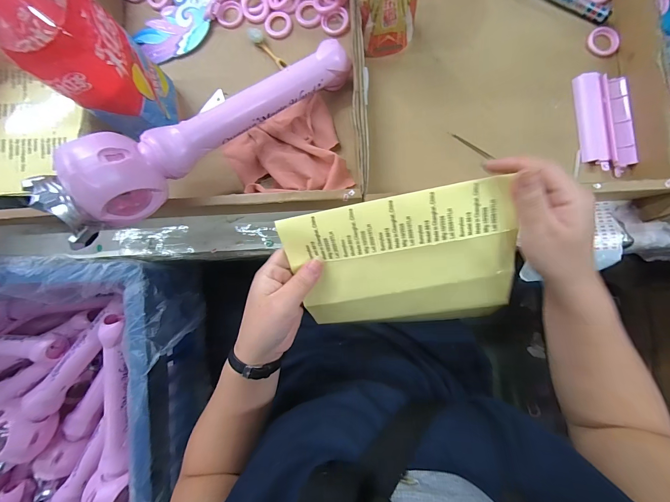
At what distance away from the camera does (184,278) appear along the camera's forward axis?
47.7 centimetres

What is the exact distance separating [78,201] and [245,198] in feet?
0.495

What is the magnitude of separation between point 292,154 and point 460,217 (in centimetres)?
22.0

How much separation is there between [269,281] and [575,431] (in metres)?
0.363

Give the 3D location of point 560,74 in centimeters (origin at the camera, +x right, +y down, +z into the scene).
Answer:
(29.3, -22.9, 38.1)

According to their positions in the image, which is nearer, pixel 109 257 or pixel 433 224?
pixel 433 224

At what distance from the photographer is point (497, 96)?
385 mm

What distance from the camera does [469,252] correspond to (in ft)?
0.881

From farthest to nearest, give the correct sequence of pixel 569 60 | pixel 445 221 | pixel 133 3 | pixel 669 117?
pixel 133 3, pixel 569 60, pixel 669 117, pixel 445 221

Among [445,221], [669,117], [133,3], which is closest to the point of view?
[445,221]

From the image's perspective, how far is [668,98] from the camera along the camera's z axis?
12.70 inches

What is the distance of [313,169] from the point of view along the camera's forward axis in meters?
0.375

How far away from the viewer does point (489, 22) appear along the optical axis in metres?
0.392

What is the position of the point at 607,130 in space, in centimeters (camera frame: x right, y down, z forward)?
(33.4, -14.7, 35.9)

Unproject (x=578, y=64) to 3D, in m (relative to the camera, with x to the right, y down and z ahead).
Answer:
(0.314, -0.241, 0.378)

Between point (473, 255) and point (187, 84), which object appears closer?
point (473, 255)

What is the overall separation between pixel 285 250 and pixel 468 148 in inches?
10.60

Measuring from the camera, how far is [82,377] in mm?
551

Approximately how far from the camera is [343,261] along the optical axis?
0.281 metres

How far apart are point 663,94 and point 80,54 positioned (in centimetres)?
60.0

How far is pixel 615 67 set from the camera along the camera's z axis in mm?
380

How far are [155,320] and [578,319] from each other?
0.464m

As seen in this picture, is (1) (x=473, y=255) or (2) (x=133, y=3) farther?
(2) (x=133, y=3)
